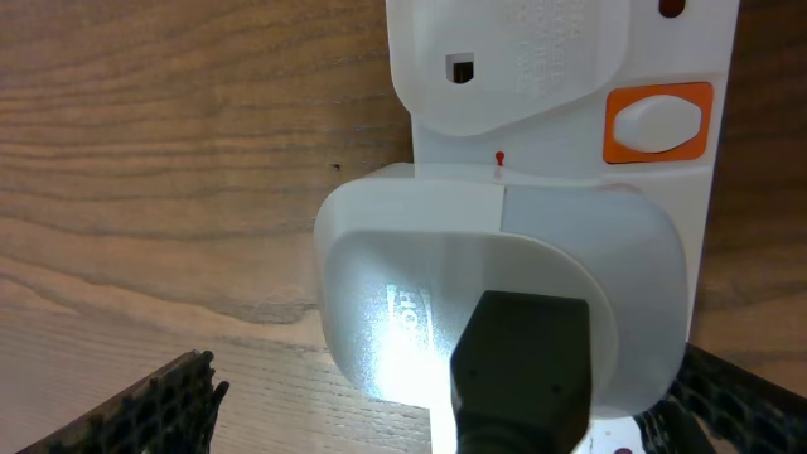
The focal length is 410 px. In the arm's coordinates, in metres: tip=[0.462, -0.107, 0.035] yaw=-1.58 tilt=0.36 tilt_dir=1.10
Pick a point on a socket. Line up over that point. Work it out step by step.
Socket: at (555, 76)
Going straight down, the gripper lands at: (398, 375)
Error right in the picture ≈ 0.027 m
Error up in the picture ≈ 0.065 m
Picture right, in the arm's axes = (cos(yaw), sin(yaw)) = (cos(-1.58), sin(-1.58)) = (-0.009, -1.000)
Picture up, in the arm's axes = (-sin(yaw), cos(yaw)) = (1.000, -0.009)
Move = error right * picture right + error up * picture up = 0.027 * (-0.009, -1.000) + 0.065 * (1.000, -0.009) = (0.065, -0.028) m
New position = tip + move = (0.462, -0.107) + (0.065, -0.028) = (0.527, -0.135) m
Length of the move = sqrt(0.065^2 + (-0.028)^2) = 0.071 m
Lined up before the move (within 0.02 m)? 0.071 >= 0.02, so no
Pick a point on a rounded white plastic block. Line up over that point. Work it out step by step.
Rounded white plastic block: at (505, 63)
Going straight down, the gripper lands at: (398, 375)
Error right in the picture ≈ 0.017 m
Error up in the picture ≈ 0.068 m
Picture right, in the arm's axes = (cos(yaw), sin(yaw)) = (cos(-1.58), sin(-1.58)) = (-0.009, -1.000)
Picture up, in the arm's axes = (-sin(yaw), cos(yaw)) = (1.000, -0.009)
Move = error right * picture right + error up * picture up = 0.017 * (-0.009, -1.000) + 0.068 * (1.000, -0.009) = (0.068, -0.018) m
New position = tip + move = (0.462, -0.107) + (0.068, -0.018) = (0.530, -0.125) m
Length of the move = sqrt(0.068^2 + (-0.018)^2) = 0.070 m
Lined up before the move (within 0.02 m)? 0.070 >= 0.02, so no
